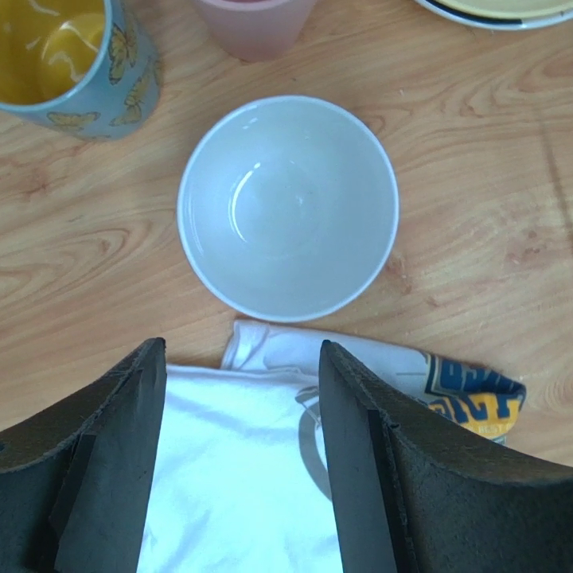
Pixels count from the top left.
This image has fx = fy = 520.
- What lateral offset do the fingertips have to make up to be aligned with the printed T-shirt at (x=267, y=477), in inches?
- 0.6 inches to the right
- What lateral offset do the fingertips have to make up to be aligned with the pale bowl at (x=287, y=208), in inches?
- 1.0 inches to the right
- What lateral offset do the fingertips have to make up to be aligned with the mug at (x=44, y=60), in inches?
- 5.1 inches to the left
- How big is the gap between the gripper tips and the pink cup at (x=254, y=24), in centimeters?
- about 16.3 centimeters
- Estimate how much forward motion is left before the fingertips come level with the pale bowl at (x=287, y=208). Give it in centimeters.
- about 16.9 centimeters
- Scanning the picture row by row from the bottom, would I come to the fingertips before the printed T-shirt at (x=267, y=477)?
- no
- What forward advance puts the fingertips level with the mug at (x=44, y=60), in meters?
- about 0.246 meters
